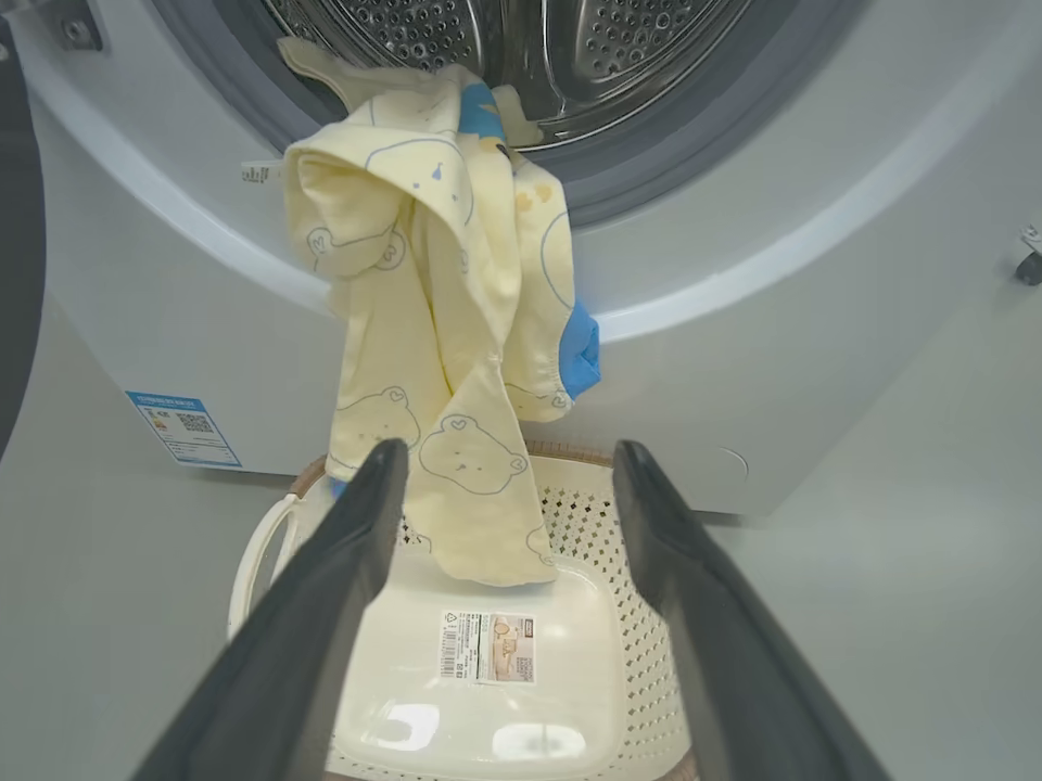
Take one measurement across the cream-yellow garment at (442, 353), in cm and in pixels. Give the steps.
True span ≈ 35.9 cm
Edge pixels: (401, 85), (478, 580)
Apparent span = √((478 − 401)² + (580 − 85)²) = 501 px
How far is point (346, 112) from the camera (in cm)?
30.0
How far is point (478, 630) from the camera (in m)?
0.451
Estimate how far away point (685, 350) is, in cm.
35.0
